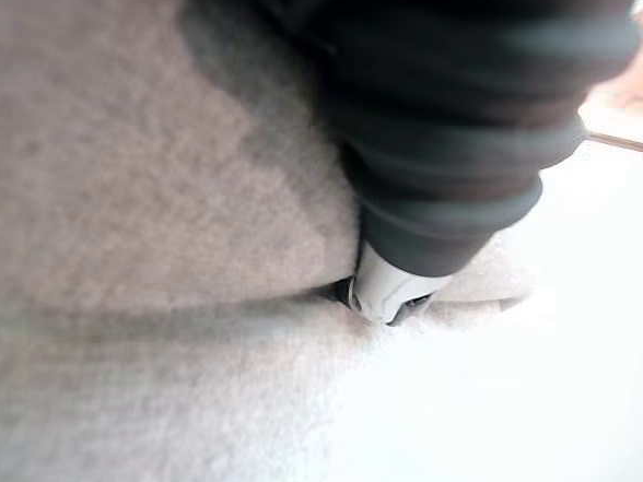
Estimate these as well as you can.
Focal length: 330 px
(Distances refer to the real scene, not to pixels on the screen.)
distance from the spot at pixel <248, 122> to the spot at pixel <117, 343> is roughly five centimetres
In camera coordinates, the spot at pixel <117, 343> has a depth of six centimetres.
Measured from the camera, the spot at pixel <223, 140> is six centimetres away.
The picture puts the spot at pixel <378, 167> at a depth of six centimetres.
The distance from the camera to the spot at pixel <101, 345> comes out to six centimetres.
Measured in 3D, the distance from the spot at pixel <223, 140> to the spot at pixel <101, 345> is four centimetres.
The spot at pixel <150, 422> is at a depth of six centimetres.
